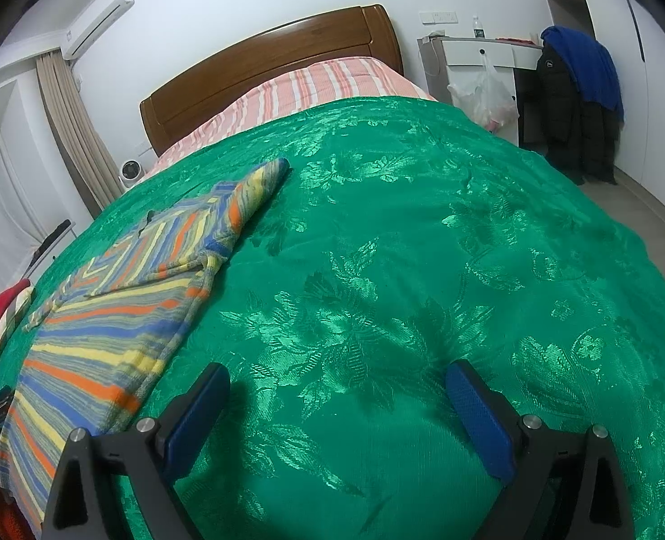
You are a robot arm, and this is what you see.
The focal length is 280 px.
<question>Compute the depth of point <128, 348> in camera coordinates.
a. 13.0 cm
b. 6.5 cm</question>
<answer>a</answer>
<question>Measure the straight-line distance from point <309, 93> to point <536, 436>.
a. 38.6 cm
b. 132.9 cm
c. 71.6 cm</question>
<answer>b</answer>
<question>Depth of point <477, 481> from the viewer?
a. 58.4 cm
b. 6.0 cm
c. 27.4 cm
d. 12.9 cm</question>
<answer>b</answer>
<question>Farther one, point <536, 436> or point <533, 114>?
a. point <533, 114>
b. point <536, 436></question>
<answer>a</answer>
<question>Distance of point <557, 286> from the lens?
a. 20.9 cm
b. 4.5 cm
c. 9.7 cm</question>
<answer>c</answer>
